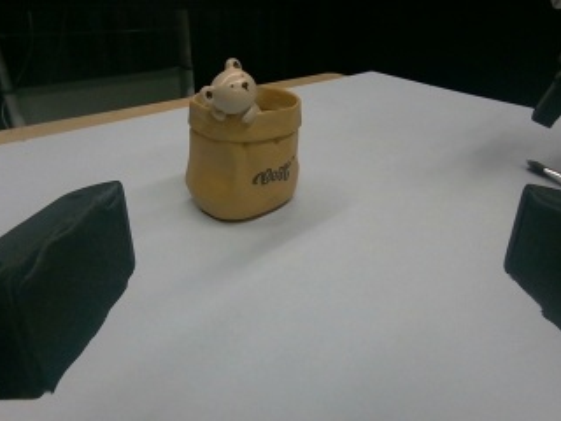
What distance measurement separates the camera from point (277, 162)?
26.4cm

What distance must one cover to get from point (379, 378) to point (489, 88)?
974 mm

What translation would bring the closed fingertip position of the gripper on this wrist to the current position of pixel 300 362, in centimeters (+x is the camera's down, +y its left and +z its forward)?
(7.5, -0.1, 6.9)

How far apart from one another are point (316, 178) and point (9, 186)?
9.84 inches

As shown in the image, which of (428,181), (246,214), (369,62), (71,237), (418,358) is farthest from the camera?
(369,62)

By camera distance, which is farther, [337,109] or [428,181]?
[337,109]

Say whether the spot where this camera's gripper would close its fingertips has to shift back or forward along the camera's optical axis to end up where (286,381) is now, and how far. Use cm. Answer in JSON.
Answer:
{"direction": "forward", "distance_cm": 6.0}

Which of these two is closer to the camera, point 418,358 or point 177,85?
point 418,358

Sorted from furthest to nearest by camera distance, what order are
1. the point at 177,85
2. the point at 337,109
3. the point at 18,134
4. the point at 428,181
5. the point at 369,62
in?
1. the point at 177,85
2. the point at 369,62
3. the point at 337,109
4. the point at 18,134
5. the point at 428,181

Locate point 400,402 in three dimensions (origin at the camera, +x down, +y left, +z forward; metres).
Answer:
(0.082, -0.051, 0.160)

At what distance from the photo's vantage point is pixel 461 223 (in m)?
0.285

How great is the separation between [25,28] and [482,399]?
1.939m

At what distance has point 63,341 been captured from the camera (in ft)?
0.215

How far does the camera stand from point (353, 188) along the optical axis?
12.86 inches

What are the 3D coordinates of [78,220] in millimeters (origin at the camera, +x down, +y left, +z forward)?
(2, 36, 69)

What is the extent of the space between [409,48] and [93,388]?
4.016 ft

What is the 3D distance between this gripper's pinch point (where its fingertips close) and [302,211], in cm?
18.4

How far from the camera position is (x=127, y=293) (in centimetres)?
21.1

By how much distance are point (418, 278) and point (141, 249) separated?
6.84 inches

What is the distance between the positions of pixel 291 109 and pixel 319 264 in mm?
104

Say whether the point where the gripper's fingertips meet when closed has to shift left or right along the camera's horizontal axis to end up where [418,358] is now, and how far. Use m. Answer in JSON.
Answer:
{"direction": "right", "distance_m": 0.058}

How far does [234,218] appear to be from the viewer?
270mm

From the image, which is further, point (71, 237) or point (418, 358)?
point (418, 358)

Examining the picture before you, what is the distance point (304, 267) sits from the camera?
235 millimetres

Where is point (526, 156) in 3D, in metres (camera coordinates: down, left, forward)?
(-0.059, -0.269, 0.404)

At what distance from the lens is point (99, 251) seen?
7.4 centimetres

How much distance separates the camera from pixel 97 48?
175.5 cm
